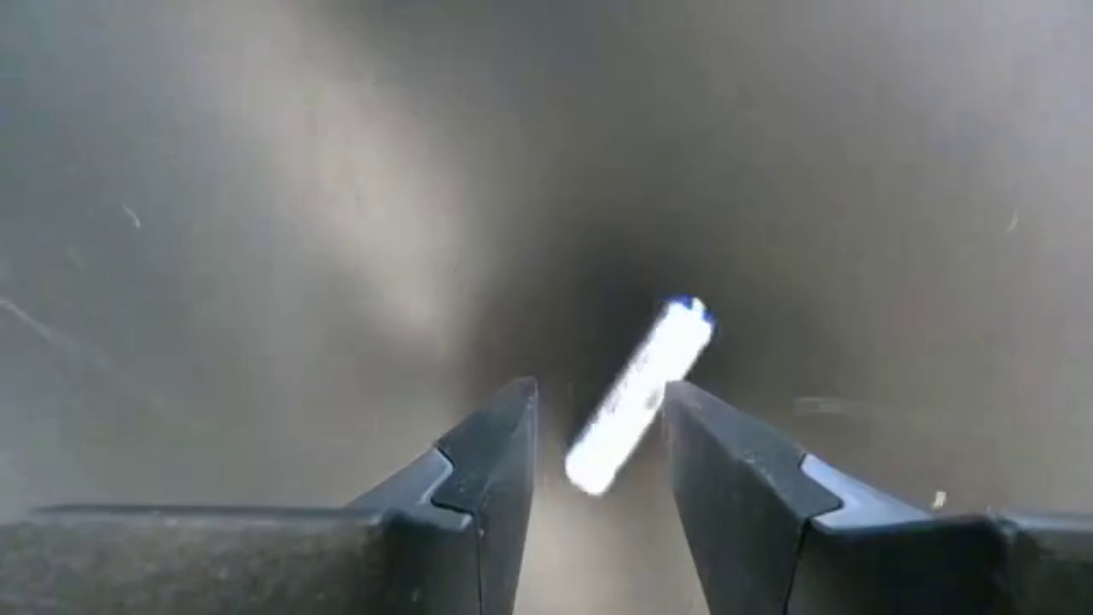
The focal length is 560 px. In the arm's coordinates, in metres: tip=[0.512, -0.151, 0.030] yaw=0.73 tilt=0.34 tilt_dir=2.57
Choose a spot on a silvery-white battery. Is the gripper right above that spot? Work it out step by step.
Silvery-white battery: pixel (677, 339)
Where the gripper would land: (602, 405)
Gap right in the image ≈ 0.015 m
Gap up in the image ≈ 0.014 m
Image right, in the arm's axes = (cos(yaw), sin(yaw)) = (cos(0.73), sin(0.73)) = (0.745, 0.667)
Image up, in the arm's axes = (-sin(yaw), cos(yaw)) = (-0.667, 0.745)
Move = gap right · image right + gap up · image up = 0.015 · (0.745, 0.667) + 0.014 · (-0.667, 0.745) = (0.002, 0.020) m
Target = tip + move = (0.512, -0.151) + (0.002, 0.020) = (0.514, -0.131) m
Length of the move = √(0.002² + 0.020²) = 0.02010 m
Lined up (within 0.02 m)? 0.02010 ≥ 0.02, so no
